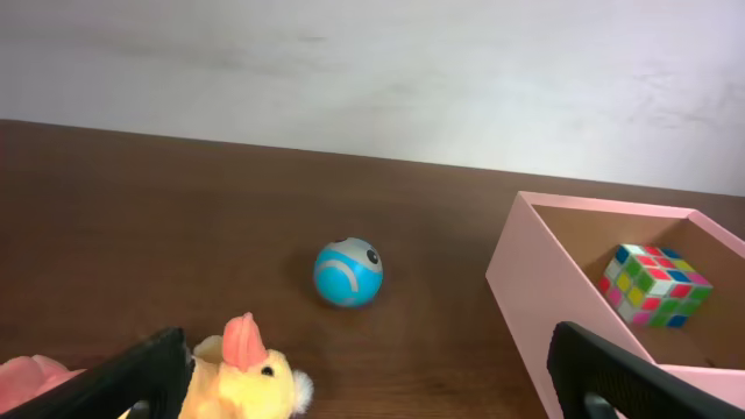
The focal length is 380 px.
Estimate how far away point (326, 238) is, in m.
0.413
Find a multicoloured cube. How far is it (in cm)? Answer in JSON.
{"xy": [655, 290], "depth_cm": 33.7}
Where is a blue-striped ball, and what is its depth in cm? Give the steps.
Pixel: (347, 274)
Edge pixels: (314, 272), (382, 272)
Size in the image = 382 - 314 = 68 px
Physical size ≈ 5.5 cm
Depth = focal length * physical size / size in the image = 380 * 5.5 / 68 = 30.7 cm
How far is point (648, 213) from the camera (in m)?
0.356
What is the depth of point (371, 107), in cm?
58.9
